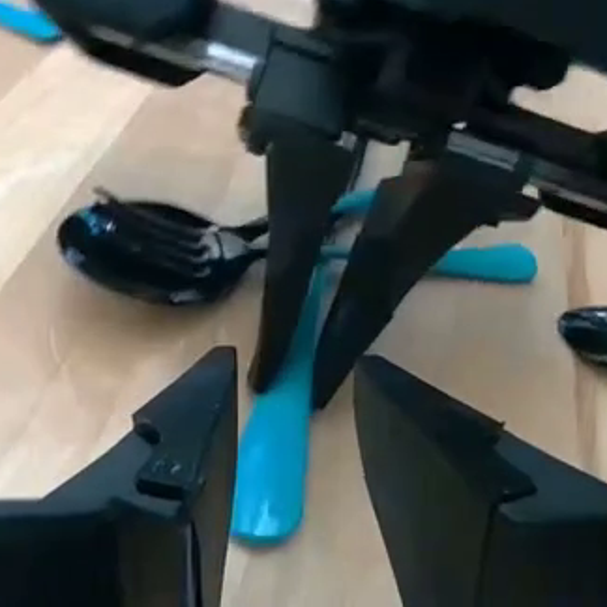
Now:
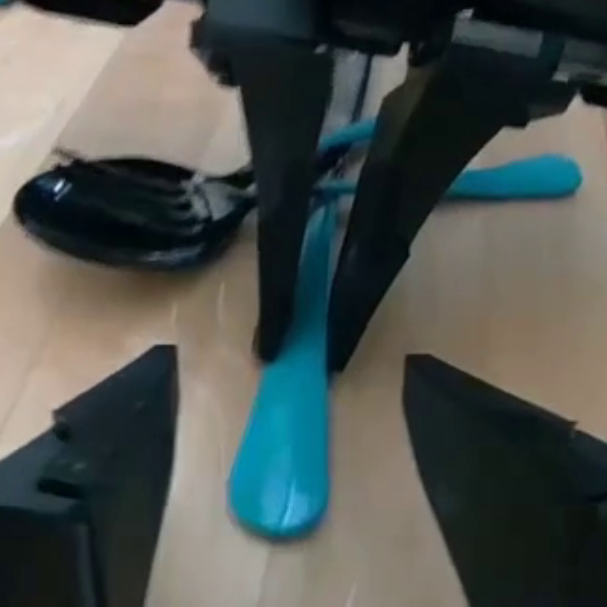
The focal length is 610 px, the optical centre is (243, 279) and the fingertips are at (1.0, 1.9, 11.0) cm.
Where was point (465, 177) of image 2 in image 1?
[445, 257]
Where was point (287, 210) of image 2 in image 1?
[296, 271]
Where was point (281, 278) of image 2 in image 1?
[282, 325]
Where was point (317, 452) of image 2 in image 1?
[296, 473]
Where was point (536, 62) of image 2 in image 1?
[511, 175]
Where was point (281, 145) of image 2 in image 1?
[299, 216]
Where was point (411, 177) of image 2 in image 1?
[403, 253]
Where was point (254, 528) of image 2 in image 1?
[240, 536]
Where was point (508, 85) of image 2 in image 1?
[487, 190]
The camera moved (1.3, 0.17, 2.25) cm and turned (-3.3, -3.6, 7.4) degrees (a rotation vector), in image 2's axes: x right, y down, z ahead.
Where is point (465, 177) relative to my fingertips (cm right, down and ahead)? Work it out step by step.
In image 1: (445, 257)
Lens distortion: small, but the point shifts too little to triangulate reliably
Estimated depth ≈ 19.8 cm
Right of the camera = (x − centre x) × depth ÷ focal length = (465 − 243) × 19.8 ÷ 610 = 7.2 cm
Down from the camera = (y − centre y) × depth ÷ focal length = (177 − 279) × 19.8 ÷ 610 = -3.3 cm
Offset = (right, down, depth) − fingertips = (7.2, -3.3, 19.8) − (1.0, 1.9, 11.0) = (6.2, -5.2, 8.8) cm
Is that point where the fingertips would close? no
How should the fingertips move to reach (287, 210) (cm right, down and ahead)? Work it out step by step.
In image 1: (296, 271)
Lens distortion: small
With the camera's turn undone = (296, 271) rotated by (3.3, 3.6, -7.4) degrees = (331, 226)
Parallax in x = 331 − 287 = 44 px
Pixels from centre = 331 − 243 = 88 px
Depth = (focal length × move right − pixels from centre × move ahead) ÷ parallax = (610 × 1.3 − 88 × 2.25) ÷ 44 = (793 − 198) ÷ 44 = 595 ÷ 44 = 13.5 cm
Right of the camera = (x − centre x) × depth ÷ focal length = (287 − 243) × 13.5 ÷ 610 = 1.0 cm
Down from the camera = (y − centre y) × depth ÷ focal length = (210 − 279) × 13.5 ÷ 610 = -1.5 cm
Offset = (right, down, depth) − fingertips = (1.0, -1.5, 13.5) − (1.0, 1.9, 11.0) = (0.0, -3.4, 2.5) cm
Is that point where the fingertips would close? no
